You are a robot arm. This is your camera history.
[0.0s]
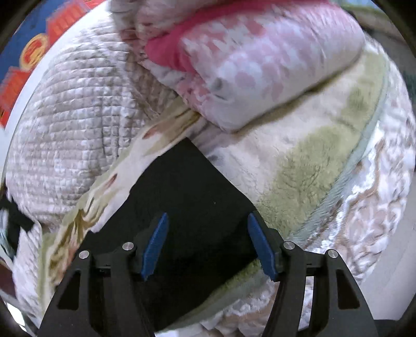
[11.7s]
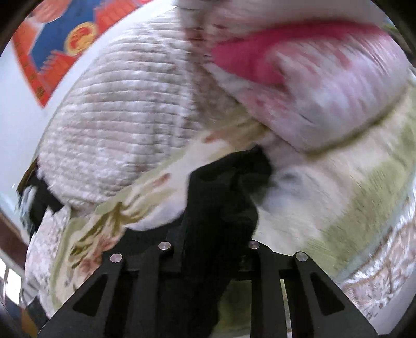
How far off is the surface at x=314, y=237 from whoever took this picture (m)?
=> 0.121 metres.
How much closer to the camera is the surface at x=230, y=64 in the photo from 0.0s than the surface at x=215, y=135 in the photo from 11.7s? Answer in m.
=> 0.260 metres.
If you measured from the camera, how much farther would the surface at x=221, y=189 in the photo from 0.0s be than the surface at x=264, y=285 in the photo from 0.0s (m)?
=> 0.043 metres.
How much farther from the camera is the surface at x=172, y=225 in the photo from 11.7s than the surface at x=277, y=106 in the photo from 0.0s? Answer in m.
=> 0.077 metres.
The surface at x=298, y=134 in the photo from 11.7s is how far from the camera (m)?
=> 0.189 metres.
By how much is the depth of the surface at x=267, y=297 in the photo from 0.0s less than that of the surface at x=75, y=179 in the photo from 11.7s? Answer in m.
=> 0.415 metres.
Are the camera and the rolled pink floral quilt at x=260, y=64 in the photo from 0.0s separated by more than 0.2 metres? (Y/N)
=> N.
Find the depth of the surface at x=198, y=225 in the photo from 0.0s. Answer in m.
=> 0.132 metres.
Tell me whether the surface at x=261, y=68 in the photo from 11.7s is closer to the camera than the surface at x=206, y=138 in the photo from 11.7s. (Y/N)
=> Y.
